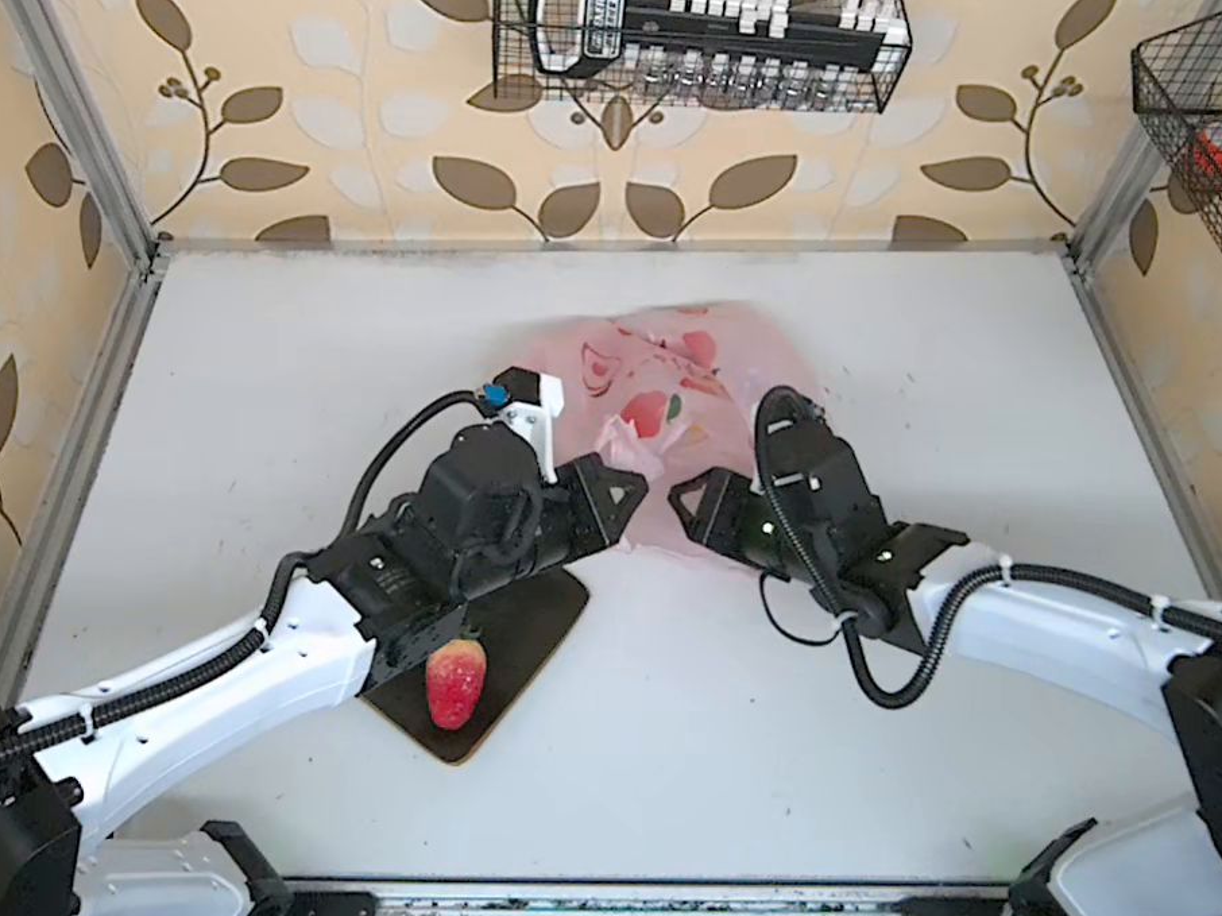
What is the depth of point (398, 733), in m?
0.850
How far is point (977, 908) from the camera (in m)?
0.765
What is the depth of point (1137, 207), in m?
1.183
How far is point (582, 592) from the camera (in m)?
0.921
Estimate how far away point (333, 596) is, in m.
0.574
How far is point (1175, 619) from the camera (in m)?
0.504
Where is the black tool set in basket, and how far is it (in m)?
(586, 19), 0.860 m
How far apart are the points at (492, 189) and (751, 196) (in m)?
0.316
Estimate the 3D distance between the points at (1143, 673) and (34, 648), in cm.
89.4
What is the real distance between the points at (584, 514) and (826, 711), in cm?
35.9
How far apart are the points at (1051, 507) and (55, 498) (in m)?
1.041
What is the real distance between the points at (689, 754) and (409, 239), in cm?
70.6
